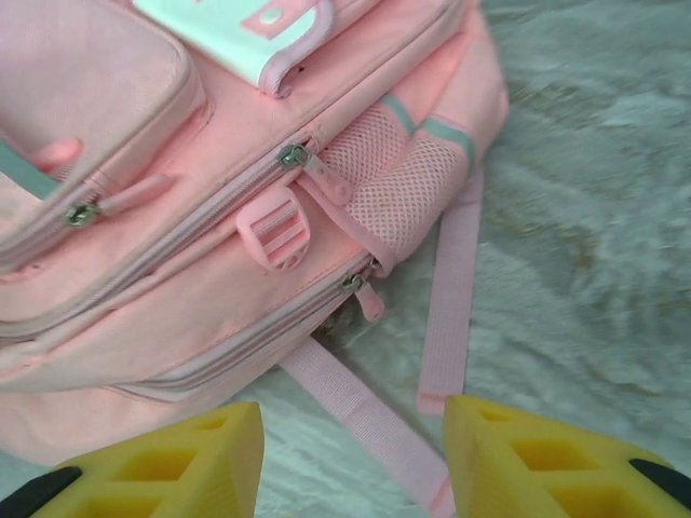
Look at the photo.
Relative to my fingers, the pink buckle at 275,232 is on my left.
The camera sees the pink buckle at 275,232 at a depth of 20 cm.
